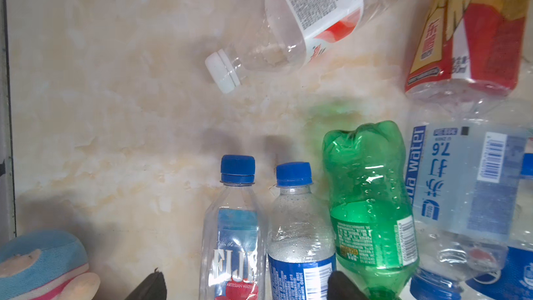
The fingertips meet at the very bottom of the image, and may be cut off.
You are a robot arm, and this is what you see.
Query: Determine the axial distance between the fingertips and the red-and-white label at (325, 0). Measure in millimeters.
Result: 119 millimeters
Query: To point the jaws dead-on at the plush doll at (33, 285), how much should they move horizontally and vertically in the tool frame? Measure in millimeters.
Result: Left 164 millimeters, down 69 millimeters
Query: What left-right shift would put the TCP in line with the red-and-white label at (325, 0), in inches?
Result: Right 2.2 inches
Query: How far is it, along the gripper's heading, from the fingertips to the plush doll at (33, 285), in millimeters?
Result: 50 millimeters
